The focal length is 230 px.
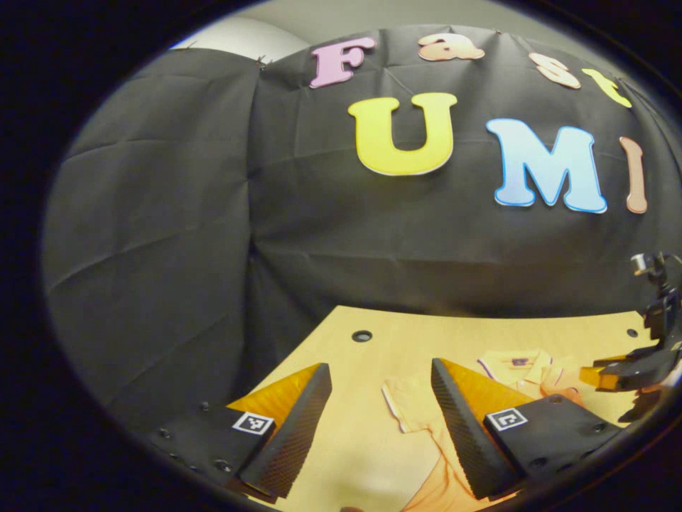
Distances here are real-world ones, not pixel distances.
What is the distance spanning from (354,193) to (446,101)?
0.51 metres

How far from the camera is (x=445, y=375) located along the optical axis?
109mm

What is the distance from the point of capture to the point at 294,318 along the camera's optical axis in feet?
3.12

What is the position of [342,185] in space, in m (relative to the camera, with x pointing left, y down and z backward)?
(0.002, -0.273, -0.744)

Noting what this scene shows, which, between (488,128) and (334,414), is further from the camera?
(488,128)

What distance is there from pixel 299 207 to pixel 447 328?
2.272 ft

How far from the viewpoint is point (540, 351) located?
13.56 inches

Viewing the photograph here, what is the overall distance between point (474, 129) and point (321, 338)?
866 millimetres

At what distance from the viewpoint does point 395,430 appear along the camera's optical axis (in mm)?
274

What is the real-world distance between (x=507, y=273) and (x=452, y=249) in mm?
193

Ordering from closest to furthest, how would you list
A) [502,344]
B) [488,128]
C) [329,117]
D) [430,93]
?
1. [502,344]
2. [488,128]
3. [430,93]
4. [329,117]

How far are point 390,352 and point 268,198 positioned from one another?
79.5 centimetres

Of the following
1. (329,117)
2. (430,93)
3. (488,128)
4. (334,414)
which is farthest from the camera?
(329,117)

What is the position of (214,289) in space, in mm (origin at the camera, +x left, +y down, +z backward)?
(509, 146, -801)

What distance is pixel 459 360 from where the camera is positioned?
0.43 m

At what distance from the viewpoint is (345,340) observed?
0.59 meters

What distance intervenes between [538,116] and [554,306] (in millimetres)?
744

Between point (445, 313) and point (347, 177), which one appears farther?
point (347, 177)

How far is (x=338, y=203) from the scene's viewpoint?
75.7 centimetres

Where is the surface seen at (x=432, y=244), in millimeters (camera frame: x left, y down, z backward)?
(-268, -41, -630)

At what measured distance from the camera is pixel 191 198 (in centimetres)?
71.3

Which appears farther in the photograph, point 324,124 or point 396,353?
point 324,124

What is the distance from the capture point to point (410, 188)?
0.64 metres
